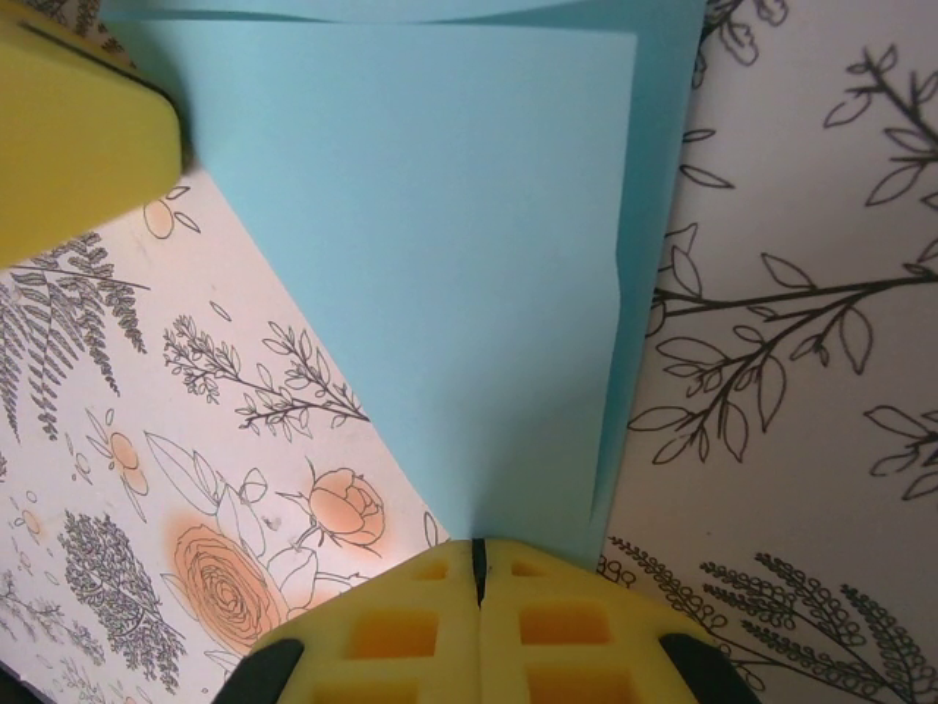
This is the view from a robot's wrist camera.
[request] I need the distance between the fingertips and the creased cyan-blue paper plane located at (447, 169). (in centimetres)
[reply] 6.2 centimeters
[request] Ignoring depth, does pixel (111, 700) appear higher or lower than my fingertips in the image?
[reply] lower
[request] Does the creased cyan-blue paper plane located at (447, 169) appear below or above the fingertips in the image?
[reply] above
